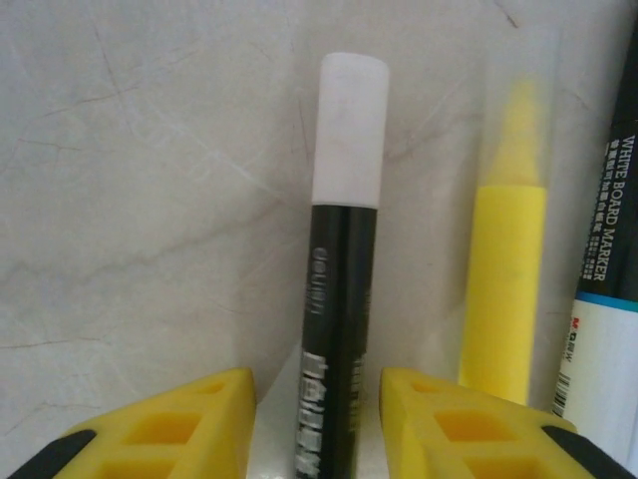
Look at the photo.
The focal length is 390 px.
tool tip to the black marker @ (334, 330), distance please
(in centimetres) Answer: About 2.3 cm
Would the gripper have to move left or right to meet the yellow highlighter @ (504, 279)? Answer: Right
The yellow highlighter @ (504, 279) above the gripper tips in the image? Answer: Yes
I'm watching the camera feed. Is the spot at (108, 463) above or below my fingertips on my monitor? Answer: Below
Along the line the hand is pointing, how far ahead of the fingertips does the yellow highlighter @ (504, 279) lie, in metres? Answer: About 0.007 m
